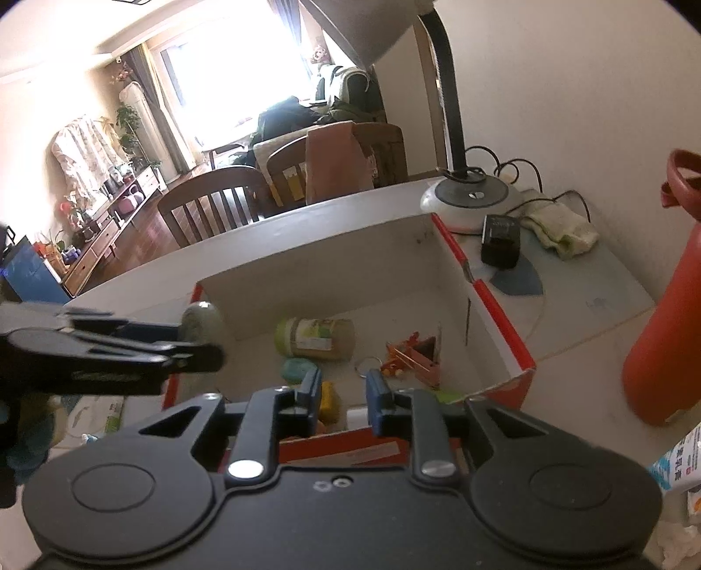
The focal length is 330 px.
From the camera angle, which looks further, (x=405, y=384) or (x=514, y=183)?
(x=514, y=183)

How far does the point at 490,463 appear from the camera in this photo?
0.056m

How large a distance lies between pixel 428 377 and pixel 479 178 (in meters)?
0.383

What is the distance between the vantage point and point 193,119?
3797 mm

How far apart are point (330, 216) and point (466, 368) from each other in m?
0.390

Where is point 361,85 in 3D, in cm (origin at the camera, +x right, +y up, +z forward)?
(9.6, 128.2, 164.2)

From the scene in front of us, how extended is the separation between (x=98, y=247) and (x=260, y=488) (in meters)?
3.414

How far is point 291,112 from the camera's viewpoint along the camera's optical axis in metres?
1.970

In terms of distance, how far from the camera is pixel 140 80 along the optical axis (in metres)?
3.077

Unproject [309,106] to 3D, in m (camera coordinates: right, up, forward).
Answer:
(-0.293, 1.585, 2.321)

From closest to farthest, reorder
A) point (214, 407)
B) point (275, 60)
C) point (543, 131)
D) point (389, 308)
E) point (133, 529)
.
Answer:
point (133, 529)
point (214, 407)
point (389, 308)
point (543, 131)
point (275, 60)

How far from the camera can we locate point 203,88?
3530mm

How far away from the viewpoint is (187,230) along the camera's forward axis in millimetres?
1092

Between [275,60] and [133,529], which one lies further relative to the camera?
[275,60]

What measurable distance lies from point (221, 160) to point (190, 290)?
311.6 cm

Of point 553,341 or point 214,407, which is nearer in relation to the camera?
point 214,407

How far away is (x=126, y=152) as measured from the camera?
128.02 inches

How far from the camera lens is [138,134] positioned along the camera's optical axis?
3368 mm

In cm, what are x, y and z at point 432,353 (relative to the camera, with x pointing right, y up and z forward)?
(7.7, -4.6, 28.0)

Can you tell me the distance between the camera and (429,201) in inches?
19.61

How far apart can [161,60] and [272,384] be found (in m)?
5.058

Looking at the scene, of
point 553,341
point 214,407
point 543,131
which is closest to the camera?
point 214,407

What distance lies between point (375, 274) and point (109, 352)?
288 mm
